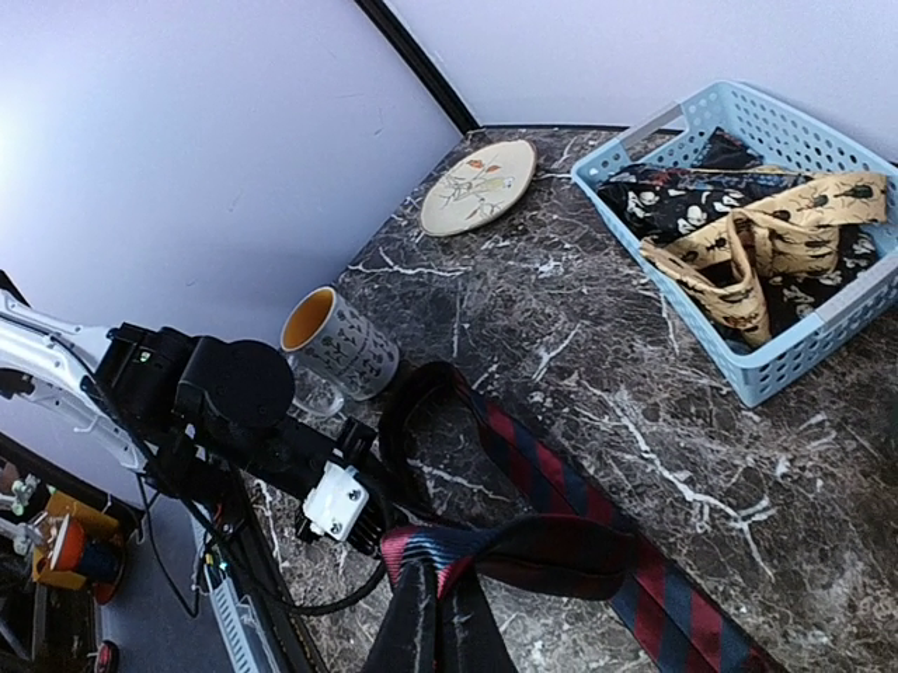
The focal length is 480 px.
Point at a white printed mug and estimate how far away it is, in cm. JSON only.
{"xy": [329, 340], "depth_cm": 50.0}
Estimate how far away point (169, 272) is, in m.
0.70
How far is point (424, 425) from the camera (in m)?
0.49
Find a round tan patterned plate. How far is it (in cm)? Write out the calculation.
Pixel: (491, 178)
Opposite edges: (423, 226), (535, 152)
Size in pixels = sqrt((535 - 423)**2 + (226 - 152)**2) = 134 px
Physical size ~ 19.3 cm
Depth = focal length * physical size / size in pixels = 480 * 19.3 / 134 = 69.1 cm
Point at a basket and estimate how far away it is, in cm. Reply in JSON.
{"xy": [790, 139], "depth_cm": 33.7}
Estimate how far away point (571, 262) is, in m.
0.50
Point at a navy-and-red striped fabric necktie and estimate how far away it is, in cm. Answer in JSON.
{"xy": [681, 631], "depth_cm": 24.3}
